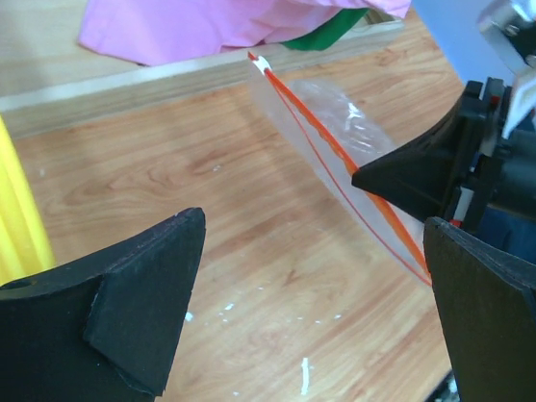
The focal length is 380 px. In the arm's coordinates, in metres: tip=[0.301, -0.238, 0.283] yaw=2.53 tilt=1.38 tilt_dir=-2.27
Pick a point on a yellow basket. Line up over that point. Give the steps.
Yellow basket: at (26, 255)
Where the gripper would land: (194, 306)
Offset right in the picture: about -0.094 m
Offset up in the picture: about -0.022 m (measured parallel to the ground, though from here the point appears above the landing spot)
Picture right, in the arm's axes = (cos(yaw), sin(yaw)) = (cos(2.53), sin(2.53)) = (-0.819, 0.574)
Picture up, in the arm's axes = (-sin(yaw), cos(yaw)) = (-0.574, -0.819)
Move = offset right * picture right + offset up * picture up = -0.094 * (-0.819, 0.574) + (-0.022) * (-0.574, -0.819) = (0.090, -0.036) m
Goal = tip + move = (0.301, -0.238) + (0.090, -0.036) = (0.391, -0.274) m
Distance to move = sqrt(0.090^2 + (-0.036)^2) = 0.097 m
Lined up before moving (within 0.02 m)? 0.097 >= 0.02, so no
